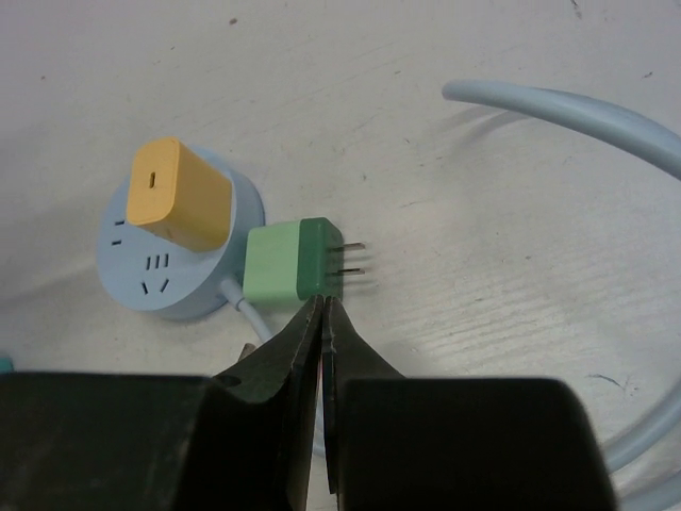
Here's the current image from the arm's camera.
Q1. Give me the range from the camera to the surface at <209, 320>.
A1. 23.9 centimetres

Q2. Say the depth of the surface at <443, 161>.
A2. 21.6 centimetres

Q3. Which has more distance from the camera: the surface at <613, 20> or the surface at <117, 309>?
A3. the surface at <117, 309>

